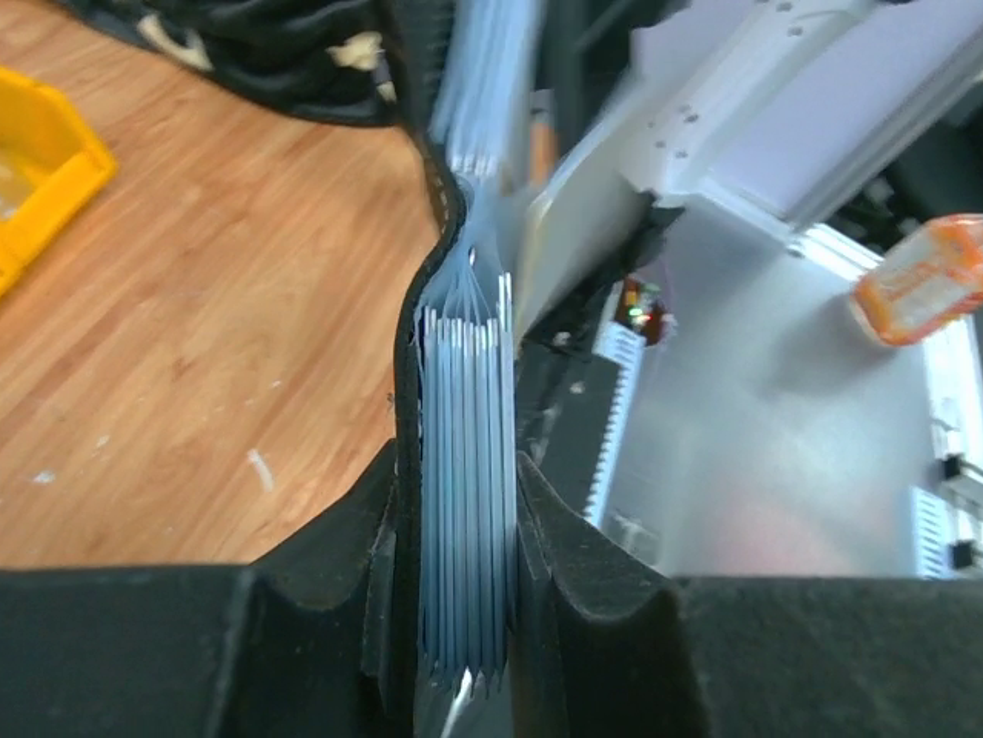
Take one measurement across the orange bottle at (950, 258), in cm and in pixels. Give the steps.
Actual size ≈ 10.9 cm
Endpoints: (930, 222), (978, 308)
Apparent size = √((978 - 930)² + (308 - 222)²) = 98 px
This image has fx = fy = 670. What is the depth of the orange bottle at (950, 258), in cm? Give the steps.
Depth = focal length · actual size / apparent size = 670 · 10.9 / 98 = 74.5 cm
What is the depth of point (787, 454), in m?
0.668
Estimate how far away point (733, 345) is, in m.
0.723
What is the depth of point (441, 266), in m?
0.107
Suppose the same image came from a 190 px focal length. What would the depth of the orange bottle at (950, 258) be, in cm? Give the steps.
Depth = focal length · actual size / apparent size = 190 · 10.9 / 98 = 21.1 cm
